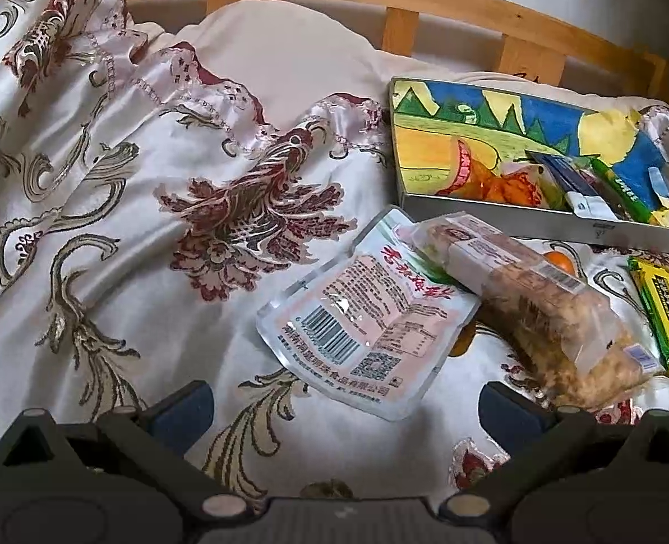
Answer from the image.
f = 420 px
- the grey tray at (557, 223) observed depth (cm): 31.6
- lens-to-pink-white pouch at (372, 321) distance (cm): 23.4
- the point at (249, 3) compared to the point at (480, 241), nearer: point at (480, 241)
